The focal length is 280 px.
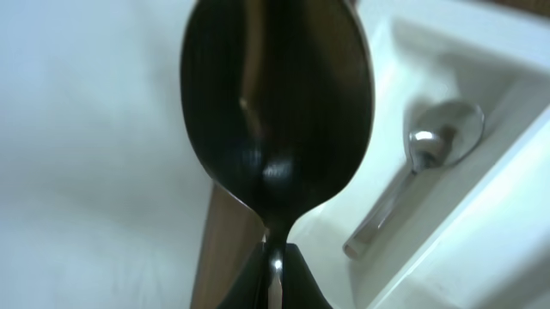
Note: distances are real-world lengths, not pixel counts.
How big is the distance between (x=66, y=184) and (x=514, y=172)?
0.355 metres

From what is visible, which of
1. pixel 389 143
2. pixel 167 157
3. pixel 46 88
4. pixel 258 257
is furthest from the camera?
pixel 167 157

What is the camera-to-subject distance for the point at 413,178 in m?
0.239

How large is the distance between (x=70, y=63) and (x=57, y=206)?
0.415 ft

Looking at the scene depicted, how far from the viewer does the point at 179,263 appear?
45.1cm

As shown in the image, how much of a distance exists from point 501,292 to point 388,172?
0.435 ft

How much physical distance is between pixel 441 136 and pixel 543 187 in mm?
75

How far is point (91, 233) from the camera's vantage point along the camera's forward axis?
11.11 inches

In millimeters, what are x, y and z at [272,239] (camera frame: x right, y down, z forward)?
(0, 28, 90)

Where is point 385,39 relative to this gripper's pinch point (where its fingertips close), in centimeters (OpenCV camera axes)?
(8.0, -11.5, 10.0)

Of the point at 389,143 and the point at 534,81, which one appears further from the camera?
the point at 389,143

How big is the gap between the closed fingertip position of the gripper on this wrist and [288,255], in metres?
0.017

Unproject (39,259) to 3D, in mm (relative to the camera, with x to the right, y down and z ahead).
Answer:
(-213, 97, 253)

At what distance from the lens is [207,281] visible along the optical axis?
1.678ft

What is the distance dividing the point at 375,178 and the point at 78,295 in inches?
13.99

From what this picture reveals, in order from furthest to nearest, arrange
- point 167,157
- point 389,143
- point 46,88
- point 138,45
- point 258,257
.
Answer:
1. point 167,157
2. point 389,143
3. point 138,45
4. point 46,88
5. point 258,257

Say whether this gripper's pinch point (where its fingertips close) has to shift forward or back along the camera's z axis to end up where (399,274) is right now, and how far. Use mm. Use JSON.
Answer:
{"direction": "forward", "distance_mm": 131}

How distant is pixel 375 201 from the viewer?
26.7cm

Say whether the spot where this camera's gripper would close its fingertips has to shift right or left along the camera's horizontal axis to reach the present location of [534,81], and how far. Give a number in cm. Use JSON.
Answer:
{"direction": "right", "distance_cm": 14.8}

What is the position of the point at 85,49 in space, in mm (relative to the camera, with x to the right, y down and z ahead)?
(-128, -71, 189)

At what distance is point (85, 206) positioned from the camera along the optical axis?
0.259m

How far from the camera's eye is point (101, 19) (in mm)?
186

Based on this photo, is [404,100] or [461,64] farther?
[404,100]

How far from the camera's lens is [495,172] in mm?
171

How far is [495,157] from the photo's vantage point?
173 mm

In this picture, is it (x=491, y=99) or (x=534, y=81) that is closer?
(x=534, y=81)

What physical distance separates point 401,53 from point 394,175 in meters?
0.104
